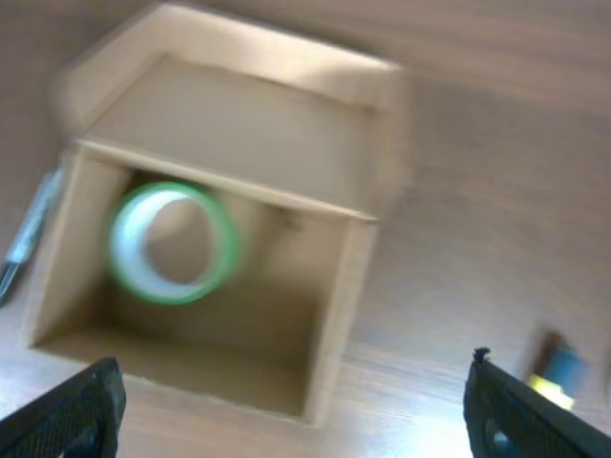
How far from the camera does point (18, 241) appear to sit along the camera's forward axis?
34.7 centimetres

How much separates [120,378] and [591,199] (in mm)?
401

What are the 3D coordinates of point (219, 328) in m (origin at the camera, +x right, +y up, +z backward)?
(-0.075, -0.087, -0.359)

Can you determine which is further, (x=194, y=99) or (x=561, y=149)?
(x=561, y=149)

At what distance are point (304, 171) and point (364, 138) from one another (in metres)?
0.071

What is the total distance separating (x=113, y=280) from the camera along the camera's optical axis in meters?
0.353

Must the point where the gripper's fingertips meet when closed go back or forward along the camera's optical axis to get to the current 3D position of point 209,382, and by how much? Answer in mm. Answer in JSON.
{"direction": "forward", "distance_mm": 188}

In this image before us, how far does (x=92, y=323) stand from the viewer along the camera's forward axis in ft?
1.110

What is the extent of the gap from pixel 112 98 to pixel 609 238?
41.9 cm

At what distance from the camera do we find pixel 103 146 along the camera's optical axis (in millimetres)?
258

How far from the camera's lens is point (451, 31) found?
1.178ft

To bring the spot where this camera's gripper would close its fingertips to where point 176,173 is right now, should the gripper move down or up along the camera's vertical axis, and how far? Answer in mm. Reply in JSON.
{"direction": "up", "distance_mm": 71}

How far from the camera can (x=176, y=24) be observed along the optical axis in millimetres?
327

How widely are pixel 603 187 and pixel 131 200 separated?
1.297 ft

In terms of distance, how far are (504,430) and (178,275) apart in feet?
1.037

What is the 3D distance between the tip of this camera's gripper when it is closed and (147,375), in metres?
0.208

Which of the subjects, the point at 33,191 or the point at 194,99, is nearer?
the point at 194,99

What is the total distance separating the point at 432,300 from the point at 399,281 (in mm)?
33

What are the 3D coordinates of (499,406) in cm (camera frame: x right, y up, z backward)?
(3.7, -3.4, -8.0)

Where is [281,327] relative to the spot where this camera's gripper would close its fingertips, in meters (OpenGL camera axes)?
(-0.018, -0.051, -0.264)

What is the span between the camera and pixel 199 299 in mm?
358

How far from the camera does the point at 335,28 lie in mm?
358

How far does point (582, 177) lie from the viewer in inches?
14.27

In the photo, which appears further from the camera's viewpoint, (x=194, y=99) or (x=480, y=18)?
(x=480, y=18)

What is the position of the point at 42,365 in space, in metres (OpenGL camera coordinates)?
(-0.233, -0.121, -0.357)
